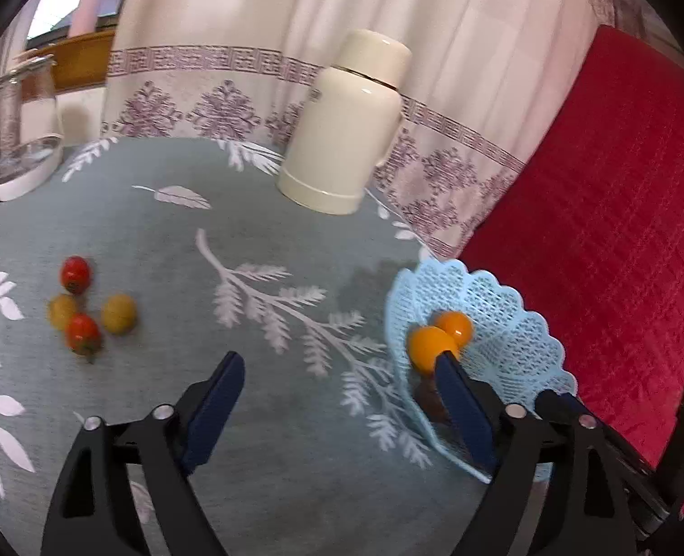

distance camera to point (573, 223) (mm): 707
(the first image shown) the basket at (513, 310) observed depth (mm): 262
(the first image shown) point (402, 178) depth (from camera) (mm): 742
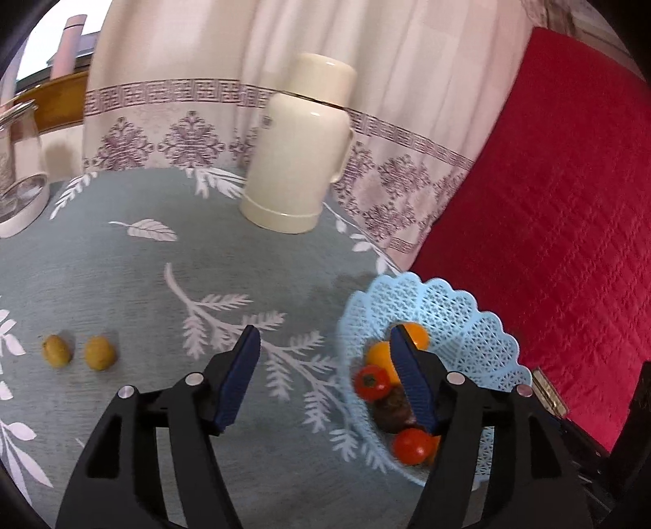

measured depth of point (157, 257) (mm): 226
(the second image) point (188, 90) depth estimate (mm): 341
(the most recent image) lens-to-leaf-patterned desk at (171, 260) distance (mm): 230
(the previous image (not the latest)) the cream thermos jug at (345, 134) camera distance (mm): 298
